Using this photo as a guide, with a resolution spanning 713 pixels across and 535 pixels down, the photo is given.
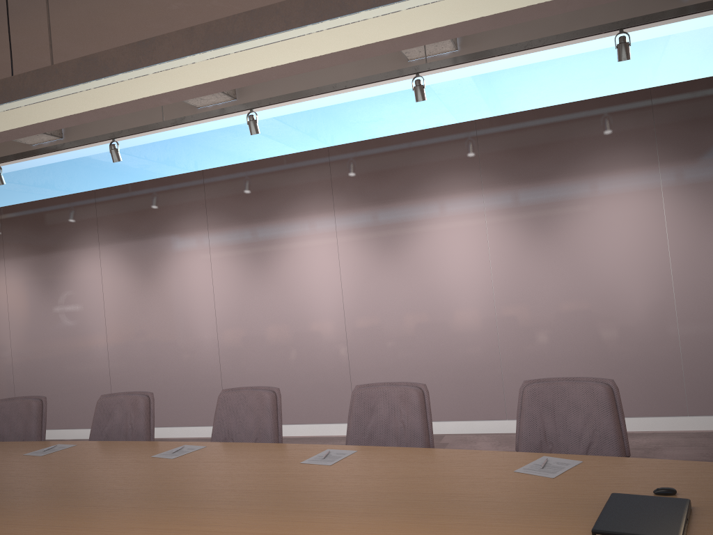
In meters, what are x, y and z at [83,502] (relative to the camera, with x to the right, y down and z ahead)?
(-1.12, 0.96, 2.52)

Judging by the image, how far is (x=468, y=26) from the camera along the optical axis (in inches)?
154

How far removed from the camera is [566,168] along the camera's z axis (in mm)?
5733

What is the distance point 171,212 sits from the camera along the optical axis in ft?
23.6

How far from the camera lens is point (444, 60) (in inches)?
190

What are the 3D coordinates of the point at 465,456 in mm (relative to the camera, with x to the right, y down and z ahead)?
(467, 810, 2645)

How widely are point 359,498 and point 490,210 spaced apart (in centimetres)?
417

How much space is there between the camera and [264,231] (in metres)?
6.79

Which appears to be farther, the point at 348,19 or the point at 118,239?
the point at 118,239

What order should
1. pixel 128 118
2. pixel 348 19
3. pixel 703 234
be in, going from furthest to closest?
pixel 128 118, pixel 703 234, pixel 348 19

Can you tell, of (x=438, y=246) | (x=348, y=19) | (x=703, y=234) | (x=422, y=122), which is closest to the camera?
(x=348, y=19)

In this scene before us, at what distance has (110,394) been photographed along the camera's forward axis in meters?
4.32

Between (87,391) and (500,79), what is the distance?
19.8 feet

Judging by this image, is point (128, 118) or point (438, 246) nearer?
point (438, 246)

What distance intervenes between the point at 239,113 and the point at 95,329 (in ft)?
10.4

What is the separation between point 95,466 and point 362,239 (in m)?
3.80

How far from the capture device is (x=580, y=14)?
570 centimetres

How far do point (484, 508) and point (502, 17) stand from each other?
118 inches

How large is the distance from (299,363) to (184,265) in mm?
1811

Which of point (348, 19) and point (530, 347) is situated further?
point (530, 347)

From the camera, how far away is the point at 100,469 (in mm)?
3042

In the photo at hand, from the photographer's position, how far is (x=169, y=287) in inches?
284

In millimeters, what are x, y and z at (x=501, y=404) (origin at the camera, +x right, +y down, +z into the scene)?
(1394, 1314, 5928)
